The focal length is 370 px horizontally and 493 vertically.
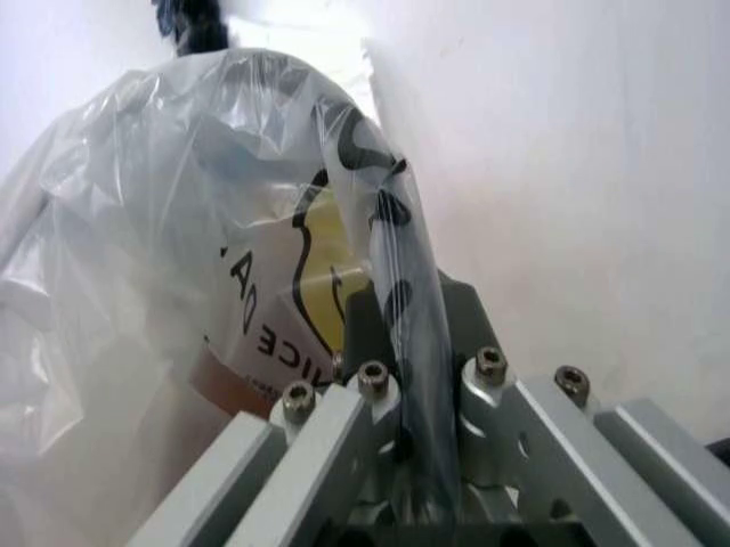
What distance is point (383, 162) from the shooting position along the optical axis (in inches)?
4.19

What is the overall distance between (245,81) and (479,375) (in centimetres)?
10.6

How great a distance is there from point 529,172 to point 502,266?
78mm

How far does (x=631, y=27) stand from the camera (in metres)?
0.303

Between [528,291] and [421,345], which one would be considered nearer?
[421,345]

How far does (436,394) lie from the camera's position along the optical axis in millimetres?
94

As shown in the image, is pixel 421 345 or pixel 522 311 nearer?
pixel 421 345

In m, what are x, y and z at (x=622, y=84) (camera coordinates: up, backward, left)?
(0.125, -0.322, -0.229)

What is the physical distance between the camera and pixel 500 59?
33.0 cm

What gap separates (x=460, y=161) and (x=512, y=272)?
0.113 metres

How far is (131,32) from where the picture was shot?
404 millimetres

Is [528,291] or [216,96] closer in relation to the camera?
[216,96]

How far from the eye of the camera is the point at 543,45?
1.056ft

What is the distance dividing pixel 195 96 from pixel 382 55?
241 mm

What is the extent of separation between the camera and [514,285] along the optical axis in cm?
40.5

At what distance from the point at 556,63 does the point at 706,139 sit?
14.3 cm

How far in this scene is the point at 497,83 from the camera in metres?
0.335

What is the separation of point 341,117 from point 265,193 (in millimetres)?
49

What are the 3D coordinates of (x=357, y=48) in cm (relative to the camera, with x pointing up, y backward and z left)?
(15.8, -34.2, 0.5)

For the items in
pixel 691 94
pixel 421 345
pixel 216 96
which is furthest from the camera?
pixel 691 94

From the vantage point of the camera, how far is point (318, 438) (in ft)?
0.233

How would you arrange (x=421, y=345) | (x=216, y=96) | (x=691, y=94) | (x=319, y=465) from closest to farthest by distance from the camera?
(x=319, y=465)
(x=421, y=345)
(x=216, y=96)
(x=691, y=94)

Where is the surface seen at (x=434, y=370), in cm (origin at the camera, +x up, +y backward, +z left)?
(-1.9, -9.5, -1.8)
